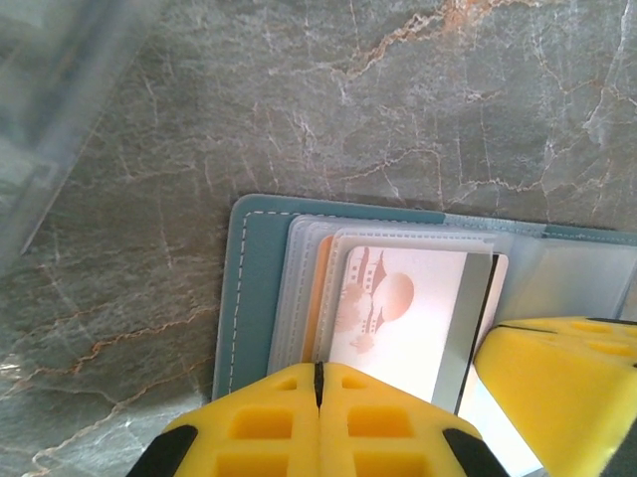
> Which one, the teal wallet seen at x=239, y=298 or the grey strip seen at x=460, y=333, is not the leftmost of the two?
the grey strip
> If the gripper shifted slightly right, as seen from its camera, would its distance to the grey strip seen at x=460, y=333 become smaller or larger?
smaller
